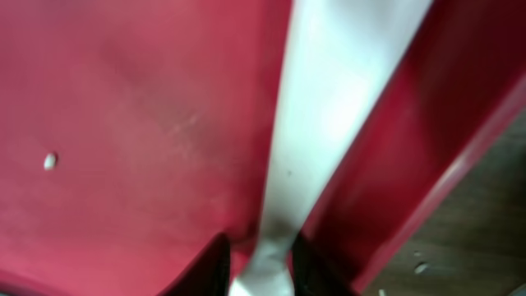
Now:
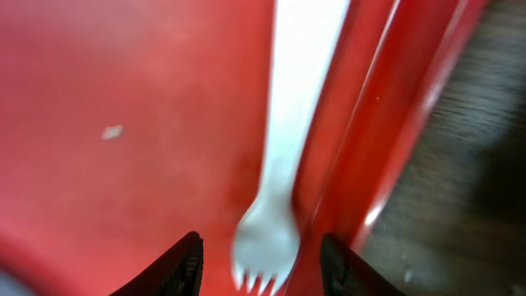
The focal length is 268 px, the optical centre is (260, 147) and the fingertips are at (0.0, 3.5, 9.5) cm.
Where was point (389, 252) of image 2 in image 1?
[403, 251]
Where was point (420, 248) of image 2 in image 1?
[437, 247]
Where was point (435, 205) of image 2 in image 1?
[464, 210]
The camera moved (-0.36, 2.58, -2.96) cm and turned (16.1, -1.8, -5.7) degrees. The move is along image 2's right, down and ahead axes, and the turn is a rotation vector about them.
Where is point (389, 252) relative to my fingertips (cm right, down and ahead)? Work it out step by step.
In image 1: (403, 251)
Lens distortion: small
Without the rotation = (403, 251) rotated by (-16.1, 1.8, 5.7) degrees = (424, 373)
Parallax in y = 373 - 252 = 121 px
Pixels from centre = 373 - 147 = 226 px
Depth = (focal length · move down - pixels from centre · move ahead) / parallax = (268 · 2.58 - 226 · (-2.96)) / 121 = (691.44 - (-668.96)) / 121 = 1360.4 / 121 = 11.2 cm
Right of the camera = (x - centre x) · depth / focal length = (389 - 260) · 11.2 / 268 = 5.4 cm
Down from the camera = (y - centre y) · depth / focal length = (252 - 147) · 11.2 / 268 = 4.4 cm
From the fingertips = (right, down, depth) - fingertips = (5.4, 4.4, 11.2) - (0.0, 3.5, 9.5) = (5.4, 0.9, 1.7) cm
Is that point where the fingertips would close? no
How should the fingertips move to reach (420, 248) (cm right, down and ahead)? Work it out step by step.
In image 1: (437, 247)
Lens distortion: small
Without the rotation = (437, 247) rotated by (-16.1, 1.8, 5.7) degrees = (466, 373)
Parallax in y = 373 - 248 = 125 px
Pixels from centre = 373 - 147 = 226 px
Depth = (focal length · move down - pixels from centre · move ahead) / parallax = (268 · 2.58 - 226 · (-2.96)) / 125 = (691.44 - (-668.96)) / 125 = 1360.4 / 125 = 10.9 cm
Right of the camera = (x - centre x) · depth / focal length = (420 - 260) · 10.9 / 268 = 6.5 cm
Down from the camera = (y - centre y) · depth / focal length = (248 - 147) · 10.9 / 268 = 4.1 cm
From the fingertips = (right, down, depth) - fingertips = (6.5, 4.1, 10.9) - (0.0, 3.5, 9.5) = (6.5, 0.6, 1.4) cm
Is that point where the fingertips would close? no
